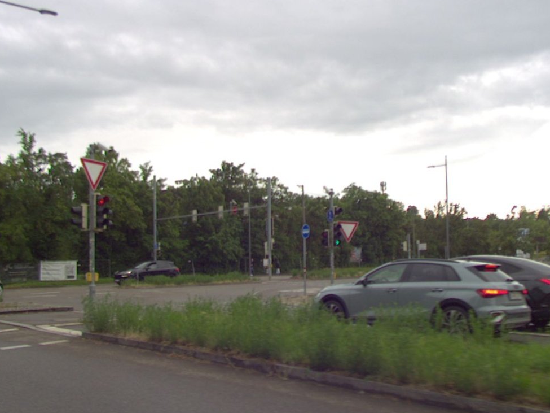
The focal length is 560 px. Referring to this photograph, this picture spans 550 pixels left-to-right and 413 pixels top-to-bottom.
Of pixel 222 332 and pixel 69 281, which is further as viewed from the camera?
pixel 69 281

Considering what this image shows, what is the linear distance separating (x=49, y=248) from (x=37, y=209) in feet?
11.4

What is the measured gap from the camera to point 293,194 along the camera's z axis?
75.7 meters

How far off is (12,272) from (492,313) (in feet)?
158

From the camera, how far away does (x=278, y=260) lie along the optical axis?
7355 cm

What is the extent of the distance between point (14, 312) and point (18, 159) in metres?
39.8

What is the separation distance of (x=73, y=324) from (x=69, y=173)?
40.4 m

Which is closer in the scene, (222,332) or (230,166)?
(222,332)

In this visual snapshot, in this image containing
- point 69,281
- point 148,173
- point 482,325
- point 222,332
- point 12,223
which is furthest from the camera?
point 148,173

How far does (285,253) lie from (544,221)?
31.3 metres

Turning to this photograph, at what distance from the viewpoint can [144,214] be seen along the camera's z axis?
58296 mm

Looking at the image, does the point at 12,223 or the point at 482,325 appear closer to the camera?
the point at 482,325

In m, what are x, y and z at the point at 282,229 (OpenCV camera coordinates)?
(0.99, 2.93, 73.39)

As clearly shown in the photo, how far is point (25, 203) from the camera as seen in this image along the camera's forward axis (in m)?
47.5

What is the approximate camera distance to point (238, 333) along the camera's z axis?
308 inches

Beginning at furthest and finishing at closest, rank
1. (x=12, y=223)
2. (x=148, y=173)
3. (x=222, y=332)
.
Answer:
(x=148, y=173) → (x=12, y=223) → (x=222, y=332)

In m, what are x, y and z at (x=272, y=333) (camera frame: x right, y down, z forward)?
(-0.03, 1.67, 7.55)

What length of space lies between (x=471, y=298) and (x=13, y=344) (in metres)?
8.22

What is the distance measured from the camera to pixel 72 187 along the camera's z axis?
51.0 meters

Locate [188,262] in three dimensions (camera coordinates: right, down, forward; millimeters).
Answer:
(-9807, 6194, 63432)

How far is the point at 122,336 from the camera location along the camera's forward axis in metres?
9.97

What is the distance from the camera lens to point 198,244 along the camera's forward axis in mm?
63624

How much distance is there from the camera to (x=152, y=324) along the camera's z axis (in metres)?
10.1
